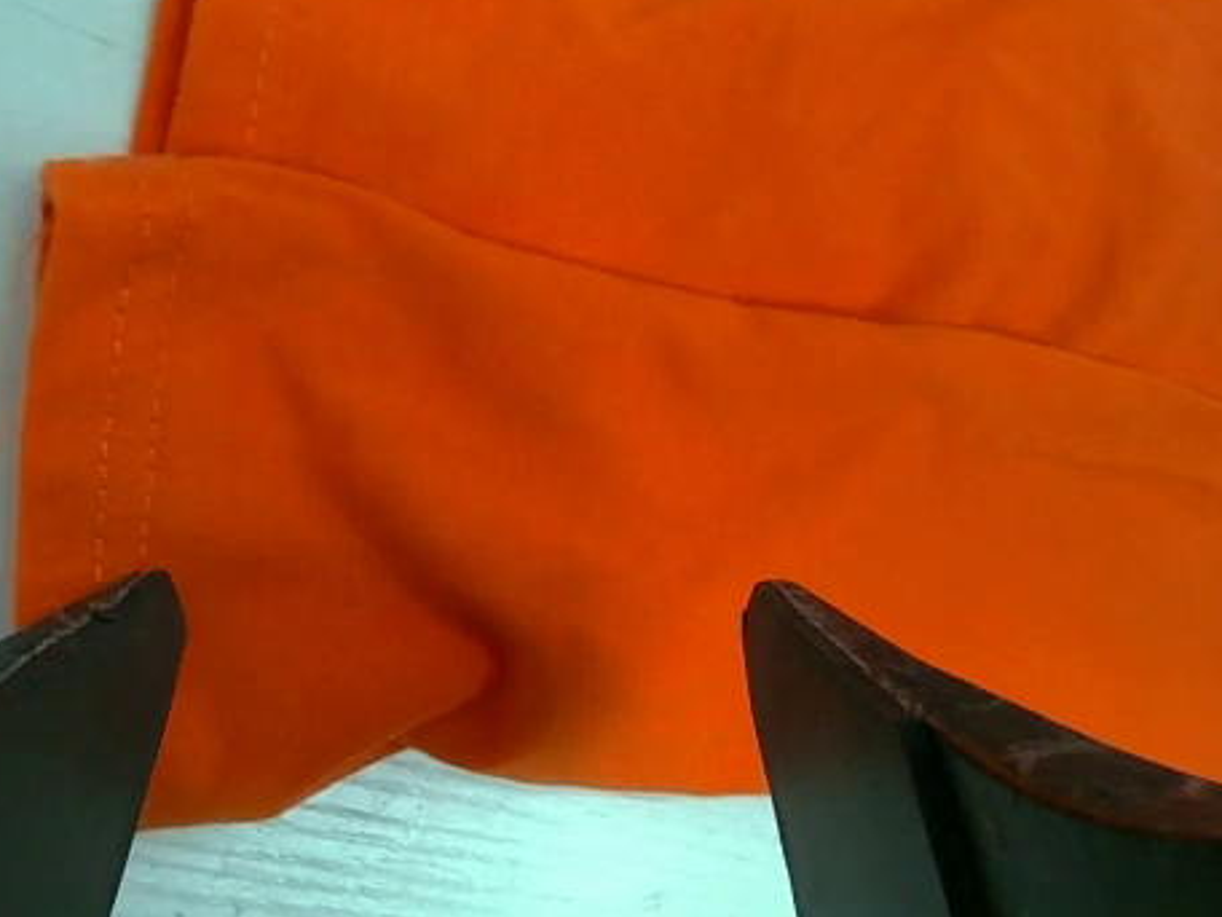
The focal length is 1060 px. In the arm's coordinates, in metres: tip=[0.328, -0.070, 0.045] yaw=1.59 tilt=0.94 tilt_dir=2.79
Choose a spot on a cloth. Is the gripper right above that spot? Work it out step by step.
Cloth: at (617, 226)
Spot straight below the gripper: (391, 582)
Gap right in the picture ~ 0.041 m
Gap up in the picture ~ 0.062 m
Picture right, in the arm's axes = (cos(yaw), sin(yaw)) = (cos(1.59), sin(1.59)) = (-0.019, 1.000)
Picture up, in the arm's axes = (-sin(yaw), cos(yaw)) = (-1.000, -0.019)
Move = gap right * picture right + gap up * picture up = 0.041 * (-0.019, 1.000) + 0.062 * (-1.000, -0.019) = (-0.063, 0.040) m
Goal = tip + move = (0.328, -0.070) + (-0.063, 0.040) = (0.265, -0.030) m
Distance to move = sqrt((-0.063)**2 + 0.040**2) = 0.075 m
Lined up (within 0.02 m)? 0.075 >= 0.02, so no
